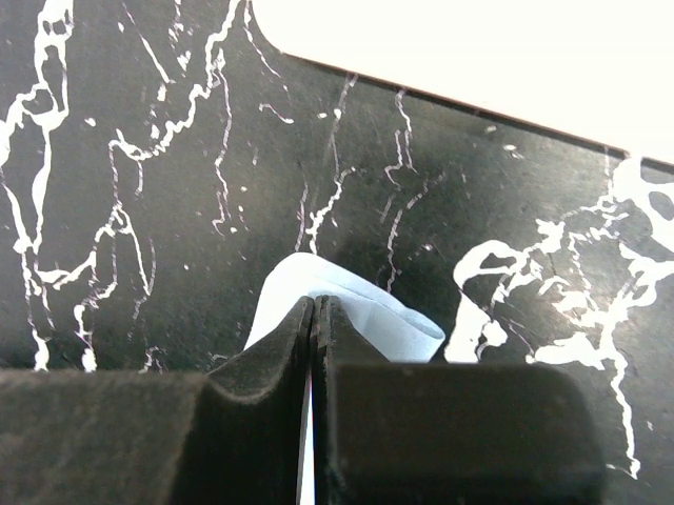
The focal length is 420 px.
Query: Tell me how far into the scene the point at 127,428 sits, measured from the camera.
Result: 3.1 cm
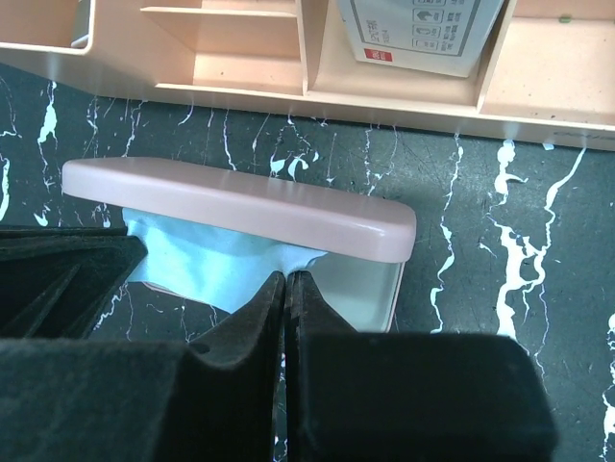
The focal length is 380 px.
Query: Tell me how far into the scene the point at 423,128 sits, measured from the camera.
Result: 20.6 cm
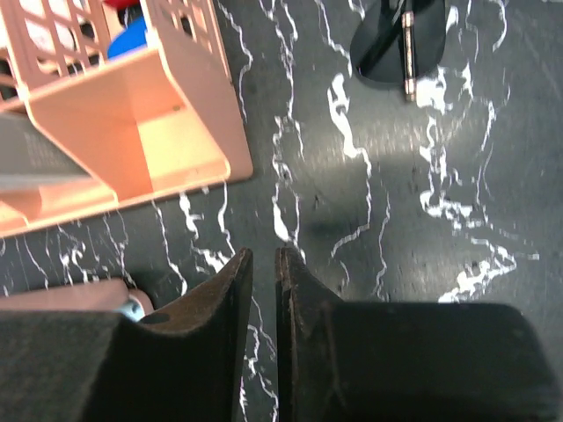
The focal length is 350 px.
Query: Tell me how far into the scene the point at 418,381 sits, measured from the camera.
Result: 3.0 cm
